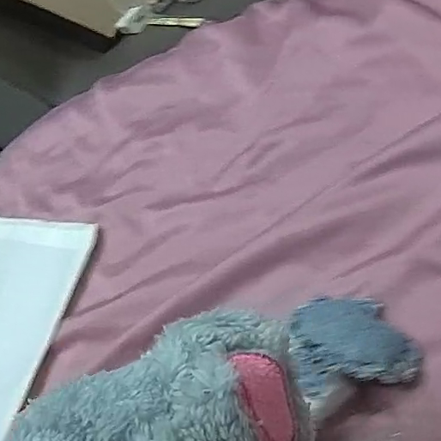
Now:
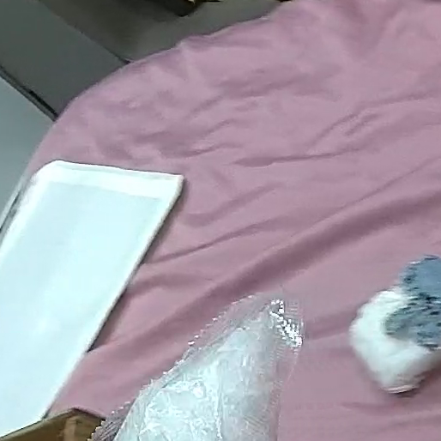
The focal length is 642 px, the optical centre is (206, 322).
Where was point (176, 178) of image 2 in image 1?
[91, 227]
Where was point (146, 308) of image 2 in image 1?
[70, 363]
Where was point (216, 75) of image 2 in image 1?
[126, 116]
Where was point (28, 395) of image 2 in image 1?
out of view
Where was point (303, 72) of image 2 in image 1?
[206, 105]
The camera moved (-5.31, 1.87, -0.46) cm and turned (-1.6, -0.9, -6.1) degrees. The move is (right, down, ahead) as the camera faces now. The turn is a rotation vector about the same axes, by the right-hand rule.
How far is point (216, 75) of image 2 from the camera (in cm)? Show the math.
Same point in image 1: (126, 116)
Lens distortion: too large to triangulate
Depth ≈ 57.5 cm
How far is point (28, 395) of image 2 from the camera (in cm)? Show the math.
Same point in image 1: out of view, so can't triangulate
Depth ≈ 52.8 cm
